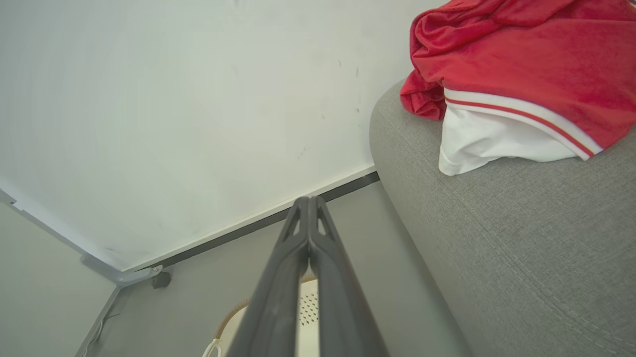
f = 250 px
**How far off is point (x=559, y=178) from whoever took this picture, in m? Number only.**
0.188

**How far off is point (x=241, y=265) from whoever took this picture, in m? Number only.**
0.787

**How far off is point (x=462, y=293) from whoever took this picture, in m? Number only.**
0.252

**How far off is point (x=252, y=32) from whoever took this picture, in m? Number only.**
0.515

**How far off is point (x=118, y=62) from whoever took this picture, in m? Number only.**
0.525

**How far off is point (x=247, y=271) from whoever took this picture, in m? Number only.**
0.754

